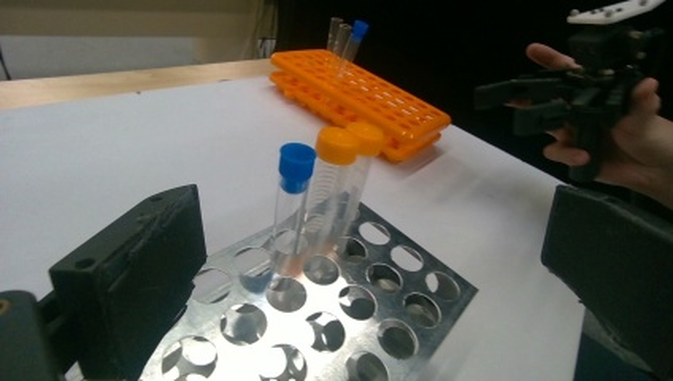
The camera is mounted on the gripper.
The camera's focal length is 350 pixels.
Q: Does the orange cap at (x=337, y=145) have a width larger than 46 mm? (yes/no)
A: no
